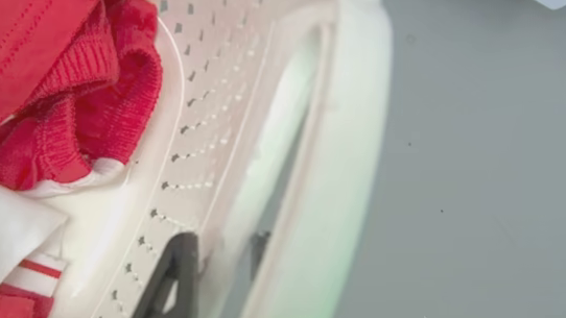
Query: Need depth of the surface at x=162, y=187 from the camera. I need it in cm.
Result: around 21.4 cm
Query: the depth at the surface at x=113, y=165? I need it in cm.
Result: around 21.6 cm
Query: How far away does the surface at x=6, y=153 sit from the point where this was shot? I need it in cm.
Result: around 20.1 cm
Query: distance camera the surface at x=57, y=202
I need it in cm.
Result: around 20.9 cm
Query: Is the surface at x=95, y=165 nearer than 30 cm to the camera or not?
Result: yes
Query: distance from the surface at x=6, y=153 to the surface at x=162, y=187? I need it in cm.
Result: around 6.6 cm
